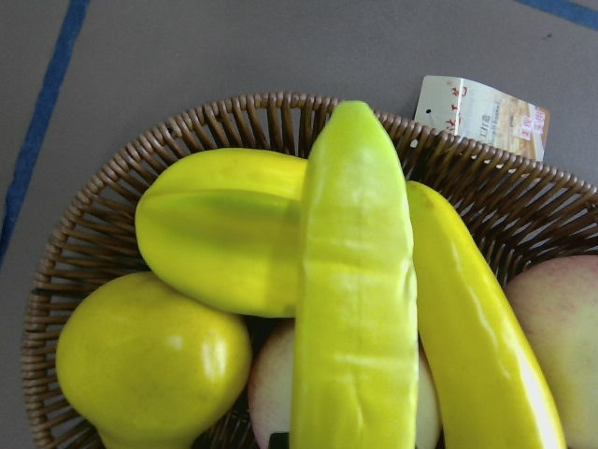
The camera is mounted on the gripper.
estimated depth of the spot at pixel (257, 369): 0.172m
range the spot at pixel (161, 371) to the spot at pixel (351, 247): 0.091m
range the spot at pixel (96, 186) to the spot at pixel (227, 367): 0.095m
